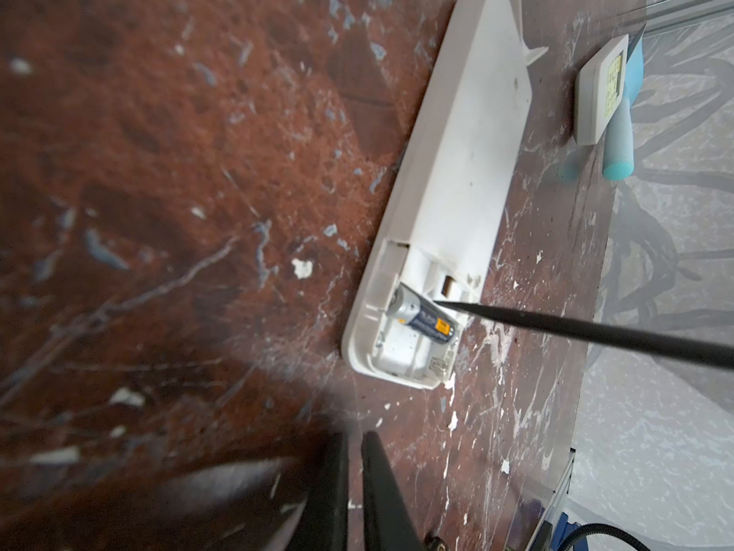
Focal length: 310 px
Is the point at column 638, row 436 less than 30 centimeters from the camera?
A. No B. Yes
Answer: A.
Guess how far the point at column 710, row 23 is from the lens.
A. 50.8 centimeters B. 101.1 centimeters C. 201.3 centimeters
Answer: A.
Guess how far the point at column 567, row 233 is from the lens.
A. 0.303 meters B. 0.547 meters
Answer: A.
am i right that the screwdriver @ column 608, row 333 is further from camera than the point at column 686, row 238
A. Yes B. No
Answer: B.
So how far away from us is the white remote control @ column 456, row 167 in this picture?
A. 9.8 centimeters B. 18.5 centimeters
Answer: A.
